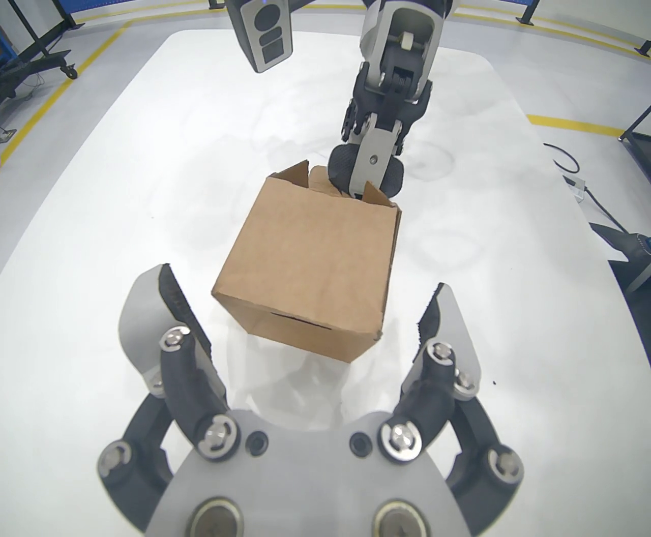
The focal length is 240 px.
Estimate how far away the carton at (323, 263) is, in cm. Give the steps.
True size ≈ 7.8 cm
Opposite edges: (240, 231), (387, 289)
Size in the image = √((387 − 240)² + (289 − 231)²) = 158 px
Distance = focal length × true size / size in the image = 240 × 7.8 / 158 = 11.8 cm
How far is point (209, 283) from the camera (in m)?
0.20
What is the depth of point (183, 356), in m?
0.07
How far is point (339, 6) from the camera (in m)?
2.07
